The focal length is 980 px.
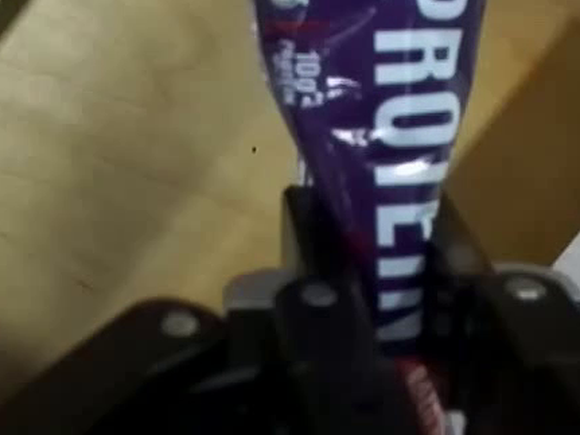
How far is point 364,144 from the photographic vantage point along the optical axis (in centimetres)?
13.8

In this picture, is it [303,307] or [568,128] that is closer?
[303,307]

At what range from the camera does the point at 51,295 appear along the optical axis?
0.34 metres

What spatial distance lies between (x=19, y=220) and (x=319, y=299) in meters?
0.23

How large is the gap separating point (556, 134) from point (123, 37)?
0.535 feet

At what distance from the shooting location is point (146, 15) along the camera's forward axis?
321mm

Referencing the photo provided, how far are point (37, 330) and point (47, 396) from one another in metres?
0.25

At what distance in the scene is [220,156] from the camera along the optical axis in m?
0.34

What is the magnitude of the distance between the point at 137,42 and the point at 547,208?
6.49 inches

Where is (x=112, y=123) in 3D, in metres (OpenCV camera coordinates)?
(-0.061, -0.032, 0.329)

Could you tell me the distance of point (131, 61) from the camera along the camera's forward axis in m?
0.33

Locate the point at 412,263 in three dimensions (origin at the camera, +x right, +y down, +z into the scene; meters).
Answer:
(0.018, 0.007, 0.149)

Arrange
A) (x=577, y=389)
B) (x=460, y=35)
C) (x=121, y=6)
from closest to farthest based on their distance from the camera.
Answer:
(x=577, y=389) < (x=460, y=35) < (x=121, y=6)

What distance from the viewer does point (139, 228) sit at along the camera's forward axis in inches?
13.47

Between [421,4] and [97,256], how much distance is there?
0.23 metres

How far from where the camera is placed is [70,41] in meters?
0.32

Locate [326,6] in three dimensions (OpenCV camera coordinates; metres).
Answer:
(0.005, -0.028, 0.128)

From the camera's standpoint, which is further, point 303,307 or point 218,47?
point 218,47

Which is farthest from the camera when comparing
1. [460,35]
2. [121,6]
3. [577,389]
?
[121,6]

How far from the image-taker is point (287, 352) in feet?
0.37

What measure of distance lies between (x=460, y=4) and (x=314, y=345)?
5.0cm

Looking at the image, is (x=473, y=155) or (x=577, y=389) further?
(x=473, y=155)

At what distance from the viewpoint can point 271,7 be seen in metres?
0.13
